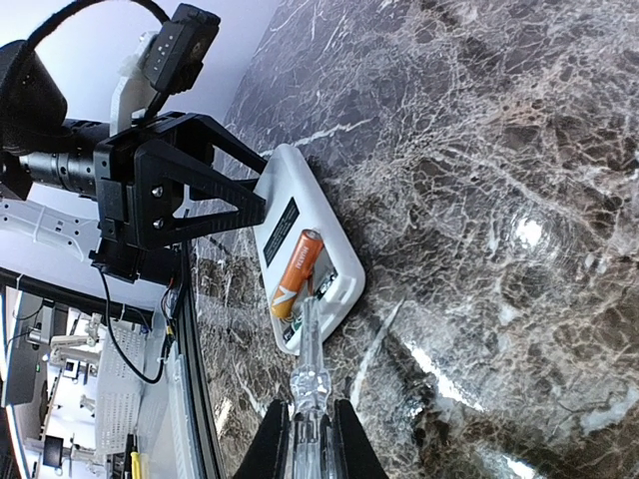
I wonder if pixel (x=449, y=324) is further away from the camera than pixel (x=343, y=77).
Answer: nope
I wonder if pixel (x=143, y=349) is further away from the camera than pixel (x=596, y=112).
Answer: yep
I wonder if pixel (x=526, y=464) is further away from the camera than pixel (x=80, y=390).
Answer: nope
Pixel (x=143, y=462) is how far from the camera?
Answer: It's roughly 49.8 centimeters from the lens.
